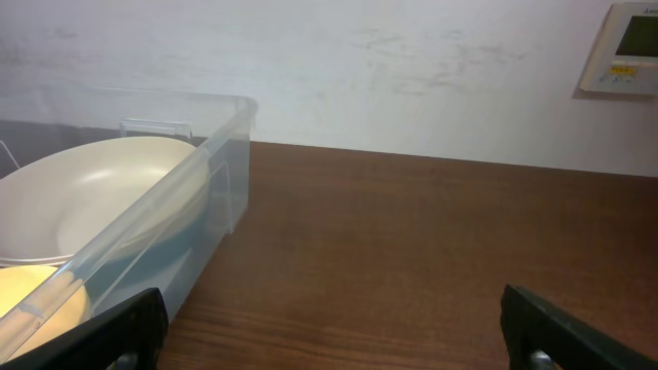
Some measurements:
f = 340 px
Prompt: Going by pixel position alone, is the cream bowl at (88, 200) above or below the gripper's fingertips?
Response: Above.

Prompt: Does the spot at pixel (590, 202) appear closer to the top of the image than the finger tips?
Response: Yes.

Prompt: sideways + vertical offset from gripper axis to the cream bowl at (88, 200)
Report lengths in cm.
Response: Left by 27.1 cm, down by 10.2 cm.

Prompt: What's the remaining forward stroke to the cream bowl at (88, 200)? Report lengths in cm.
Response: Approx. 26.0 cm.

